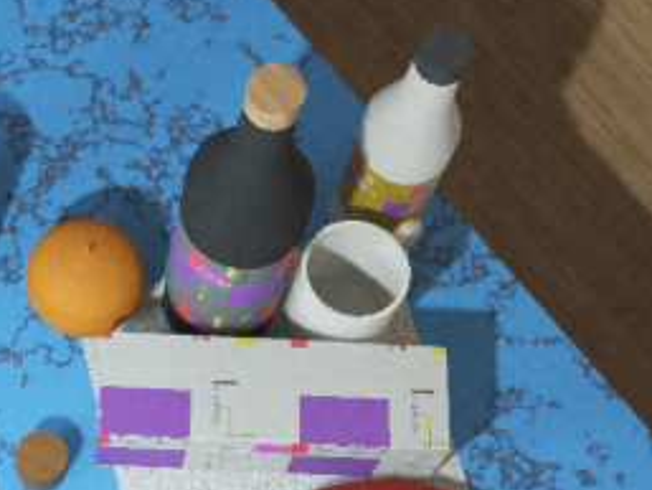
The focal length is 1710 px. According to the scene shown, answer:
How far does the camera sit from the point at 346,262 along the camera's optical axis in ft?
3.792

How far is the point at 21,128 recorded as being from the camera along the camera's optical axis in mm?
1193

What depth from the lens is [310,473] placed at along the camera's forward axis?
112.1cm

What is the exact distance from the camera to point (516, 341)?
118.6 cm

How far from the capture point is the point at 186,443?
1058 mm

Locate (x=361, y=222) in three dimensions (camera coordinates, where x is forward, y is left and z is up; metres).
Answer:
(1.103, -0.022, 0.014)

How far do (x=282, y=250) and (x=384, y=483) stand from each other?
0.632ft

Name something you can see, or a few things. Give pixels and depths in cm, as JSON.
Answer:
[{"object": "cylinder", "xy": [41, 460], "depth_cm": 106.8}, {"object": "mug", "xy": [348, 283], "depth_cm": 117.9}, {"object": "bottle", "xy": [242, 217], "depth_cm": 96.5}]

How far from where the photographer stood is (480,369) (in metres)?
1.174

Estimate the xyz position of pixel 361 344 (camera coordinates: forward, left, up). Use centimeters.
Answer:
(109.0, -2.2, -6.2)

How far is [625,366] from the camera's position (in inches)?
66.39

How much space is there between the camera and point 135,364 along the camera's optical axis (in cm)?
106.1
